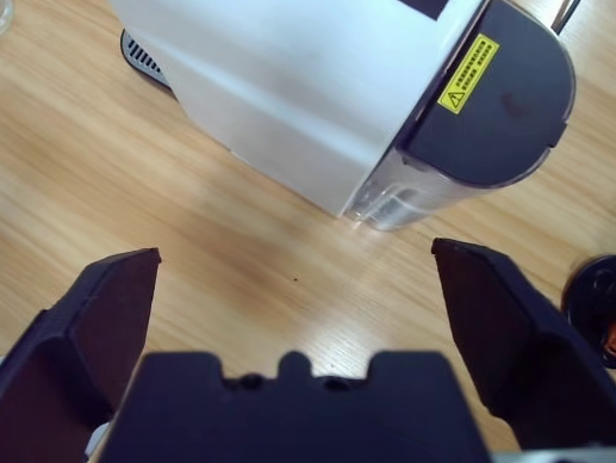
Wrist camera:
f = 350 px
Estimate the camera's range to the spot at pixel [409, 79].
15.7 centimetres

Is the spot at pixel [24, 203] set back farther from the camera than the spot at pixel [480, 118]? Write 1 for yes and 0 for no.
1

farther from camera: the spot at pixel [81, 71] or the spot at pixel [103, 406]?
the spot at pixel [81, 71]

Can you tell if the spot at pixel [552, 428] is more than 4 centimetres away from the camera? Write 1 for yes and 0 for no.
1

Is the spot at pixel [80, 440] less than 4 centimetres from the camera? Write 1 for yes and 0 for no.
0

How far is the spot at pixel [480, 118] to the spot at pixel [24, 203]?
39.4 centimetres

